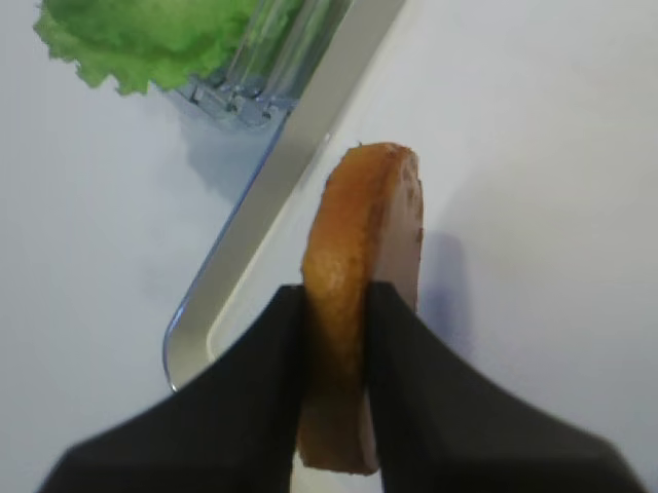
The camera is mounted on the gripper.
Find the depth of the tray at (x=268, y=195). [m] Number only.

0.263

Which object lies further away from the lens, point (x=273, y=449) or point (x=577, y=80)?

point (x=577, y=80)

If I'm looking through this camera, how far away is the lettuce at (x=144, y=37) (m)? Number only.

0.199

What depth would a depth sensor at the camera report for point (x=240, y=417) (m)? Number only.

0.064

Depth to point (x=245, y=204), please. [m] Number only.

0.256

Depth reading at point (x=170, y=317) (m)? Number only.

0.320

Guess how far point (x=441, y=187) is from the lens. [m] Number only.

0.227

